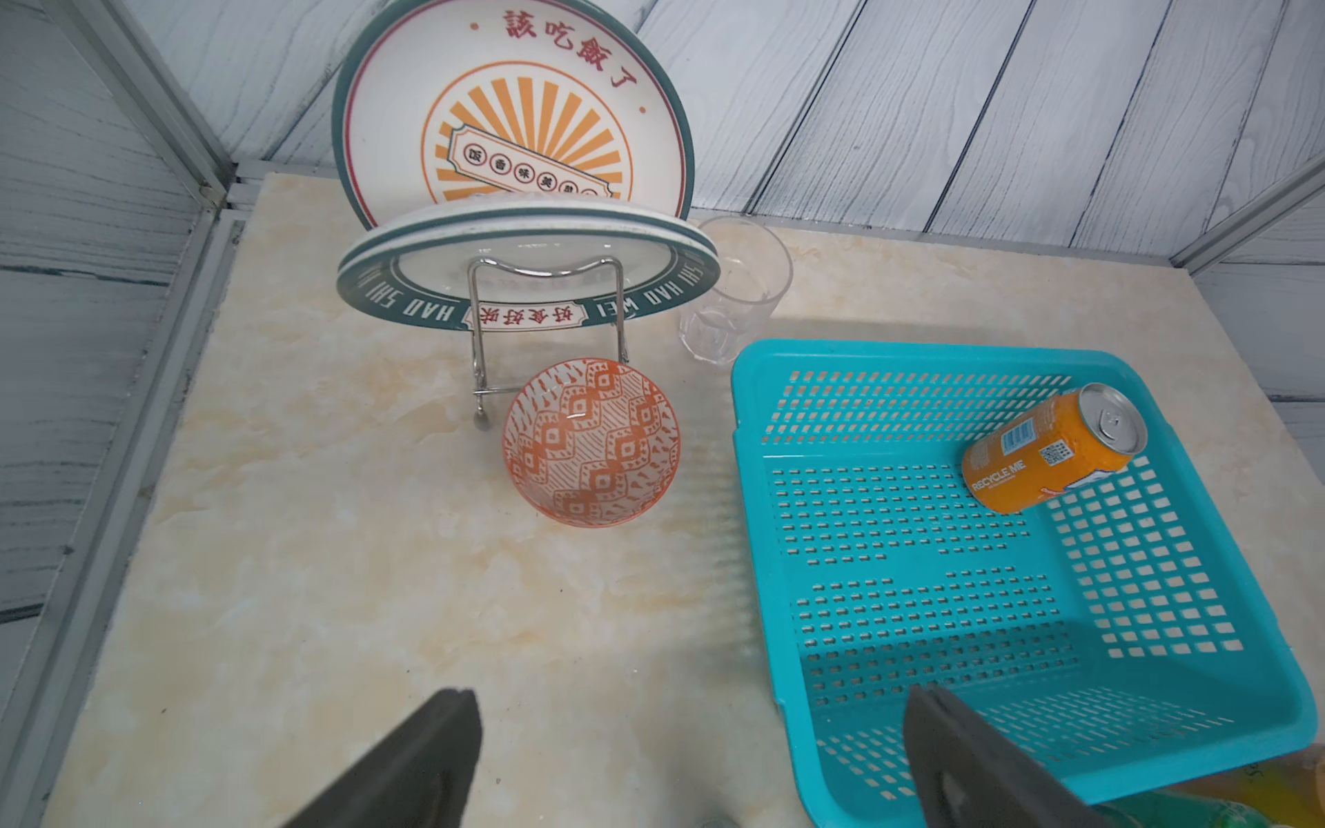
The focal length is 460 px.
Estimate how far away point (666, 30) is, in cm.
37.1
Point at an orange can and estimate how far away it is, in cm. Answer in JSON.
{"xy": [1078, 438], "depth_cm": 32.3}
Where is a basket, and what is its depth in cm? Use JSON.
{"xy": [1087, 613], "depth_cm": 38.2}
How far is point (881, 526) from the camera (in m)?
0.39
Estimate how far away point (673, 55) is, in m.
0.39
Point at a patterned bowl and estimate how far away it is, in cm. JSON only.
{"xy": [591, 441], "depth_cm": 35.4}
